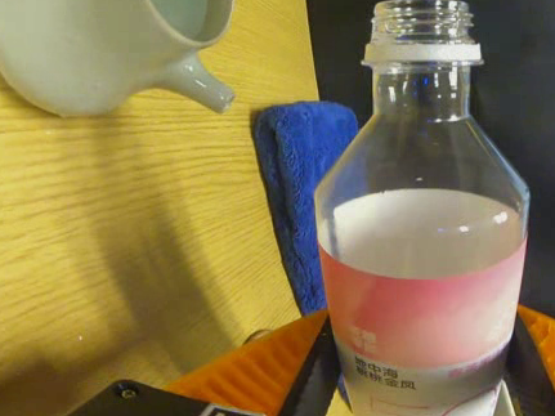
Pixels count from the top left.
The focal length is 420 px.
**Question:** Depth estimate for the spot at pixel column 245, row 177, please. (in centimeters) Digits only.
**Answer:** 27.9

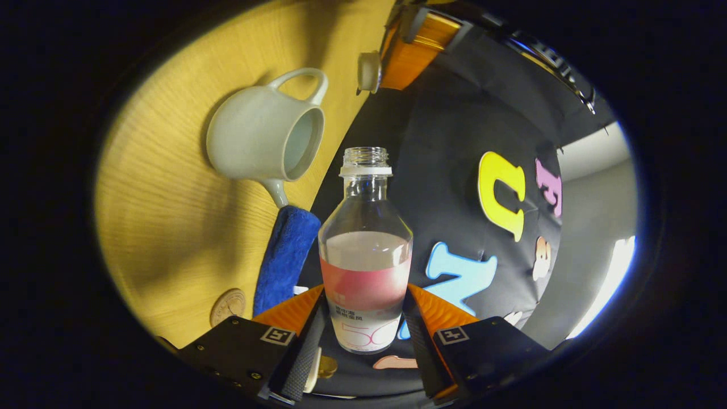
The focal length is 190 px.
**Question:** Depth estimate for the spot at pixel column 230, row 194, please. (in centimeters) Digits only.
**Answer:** 13.7

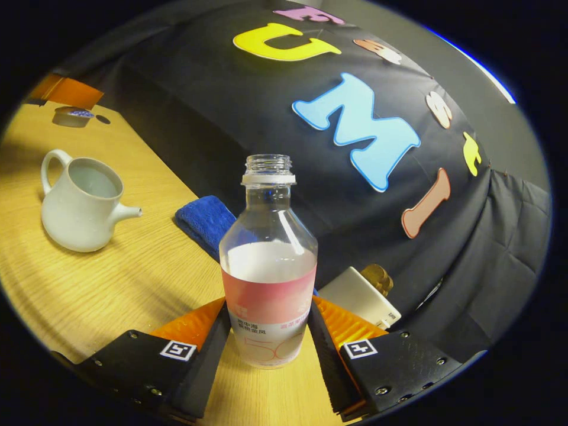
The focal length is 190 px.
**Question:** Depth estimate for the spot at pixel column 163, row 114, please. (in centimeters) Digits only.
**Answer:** 40.3

